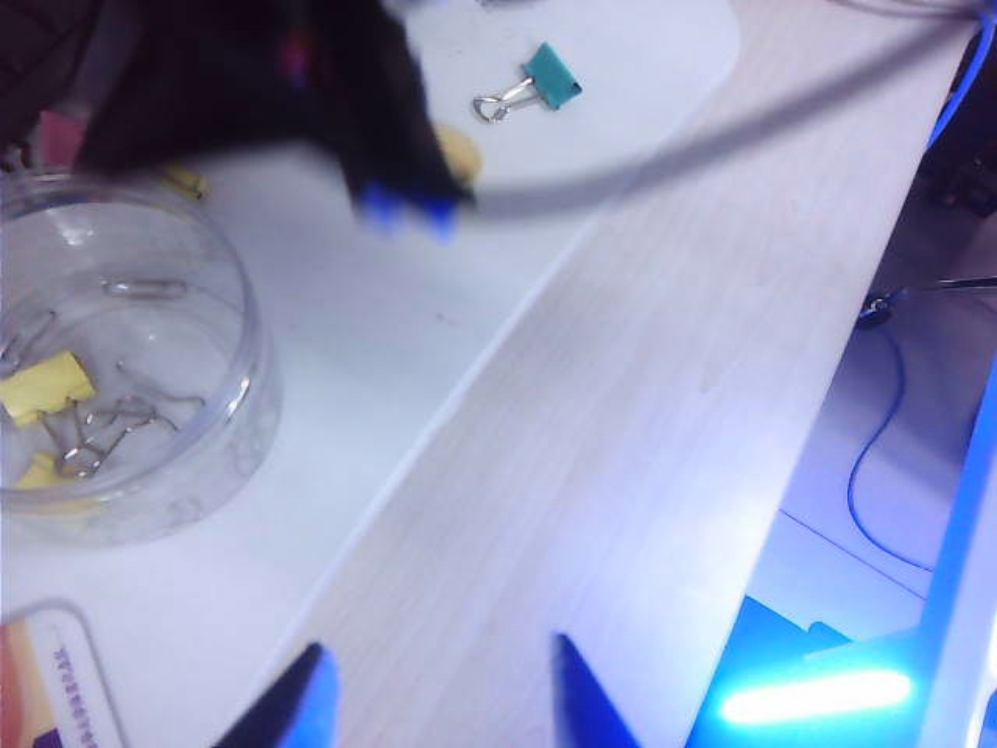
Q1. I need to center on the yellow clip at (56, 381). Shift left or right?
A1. Left.

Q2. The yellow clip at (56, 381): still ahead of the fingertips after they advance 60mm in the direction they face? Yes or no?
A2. Yes.

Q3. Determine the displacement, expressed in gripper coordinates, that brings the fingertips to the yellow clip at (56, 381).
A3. 146mm to the left / 39mm down / 144mm forward.

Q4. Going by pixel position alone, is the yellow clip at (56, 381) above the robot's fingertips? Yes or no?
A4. Yes.

